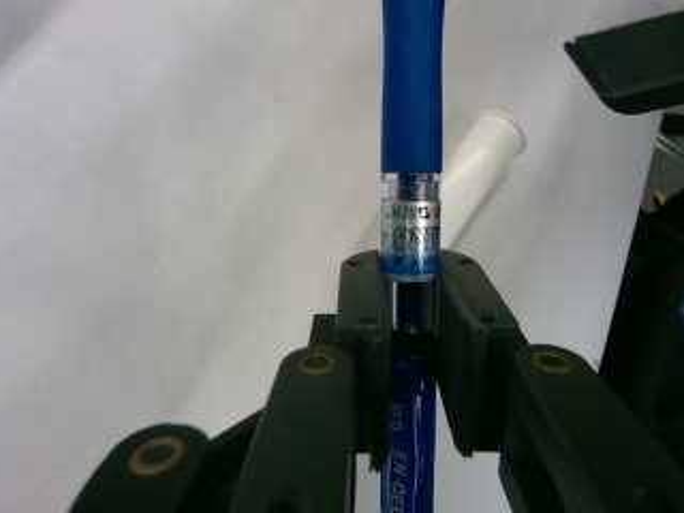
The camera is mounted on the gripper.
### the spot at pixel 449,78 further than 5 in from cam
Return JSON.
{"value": true}

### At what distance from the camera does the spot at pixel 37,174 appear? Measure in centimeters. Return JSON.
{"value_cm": 16.9}

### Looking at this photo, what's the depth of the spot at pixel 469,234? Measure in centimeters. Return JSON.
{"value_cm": 20.8}

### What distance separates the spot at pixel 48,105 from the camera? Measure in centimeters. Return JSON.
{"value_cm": 17.6}

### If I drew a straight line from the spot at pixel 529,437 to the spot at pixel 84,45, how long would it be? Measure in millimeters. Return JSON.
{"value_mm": 205}

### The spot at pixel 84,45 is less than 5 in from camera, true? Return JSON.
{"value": false}

